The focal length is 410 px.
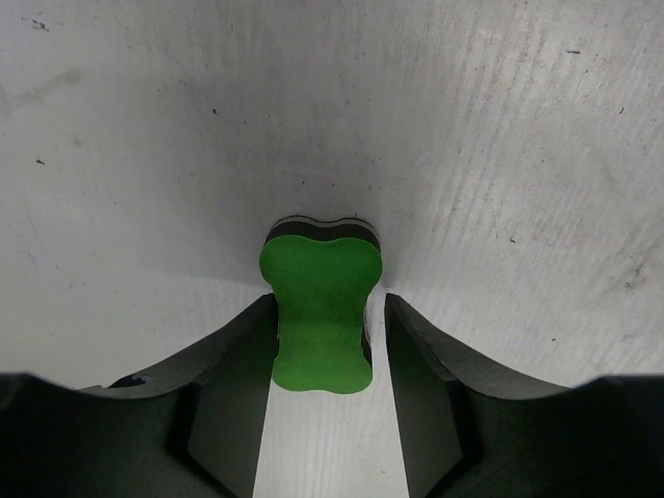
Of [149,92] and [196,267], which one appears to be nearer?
[149,92]

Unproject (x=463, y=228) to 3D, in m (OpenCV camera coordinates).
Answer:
(0.044, -0.009, 0.141)

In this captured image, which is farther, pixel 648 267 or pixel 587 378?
pixel 587 378

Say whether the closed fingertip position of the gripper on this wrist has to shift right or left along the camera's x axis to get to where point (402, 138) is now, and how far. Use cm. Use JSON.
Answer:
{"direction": "right", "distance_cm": 2.2}

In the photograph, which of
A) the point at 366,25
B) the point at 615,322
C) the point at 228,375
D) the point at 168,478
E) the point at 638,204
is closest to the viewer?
the point at 168,478

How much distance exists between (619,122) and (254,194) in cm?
11.5

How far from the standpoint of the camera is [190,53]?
0.379 feet

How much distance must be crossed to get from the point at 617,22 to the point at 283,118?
9.4 centimetres

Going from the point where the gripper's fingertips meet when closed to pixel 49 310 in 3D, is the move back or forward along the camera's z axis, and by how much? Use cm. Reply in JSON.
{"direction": "forward", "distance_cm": 2.2}

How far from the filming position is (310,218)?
14.1 cm

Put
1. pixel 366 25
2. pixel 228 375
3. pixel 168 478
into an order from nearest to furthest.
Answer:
pixel 168 478, pixel 228 375, pixel 366 25

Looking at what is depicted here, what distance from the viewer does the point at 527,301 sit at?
0.511 ft

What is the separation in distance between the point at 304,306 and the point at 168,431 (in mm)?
83

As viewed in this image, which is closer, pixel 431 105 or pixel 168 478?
pixel 168 478

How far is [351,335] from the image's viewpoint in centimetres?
14.2

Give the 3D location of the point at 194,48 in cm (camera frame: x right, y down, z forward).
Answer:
(-4.0, -5.9, 11.5)

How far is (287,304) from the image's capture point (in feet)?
0.45

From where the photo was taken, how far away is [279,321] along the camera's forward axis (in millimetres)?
140

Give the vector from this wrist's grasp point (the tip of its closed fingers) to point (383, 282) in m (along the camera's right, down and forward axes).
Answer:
(0.020, -0.007, 0.005)

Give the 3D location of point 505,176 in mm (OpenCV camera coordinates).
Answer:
(55, -25, 130)

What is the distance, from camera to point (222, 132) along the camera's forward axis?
12.7 cm

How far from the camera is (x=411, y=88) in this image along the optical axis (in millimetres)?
117

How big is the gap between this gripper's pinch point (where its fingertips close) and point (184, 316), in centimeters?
6.4

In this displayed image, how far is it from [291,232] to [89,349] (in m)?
0.12

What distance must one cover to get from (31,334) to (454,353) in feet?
0.61

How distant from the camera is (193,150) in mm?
131
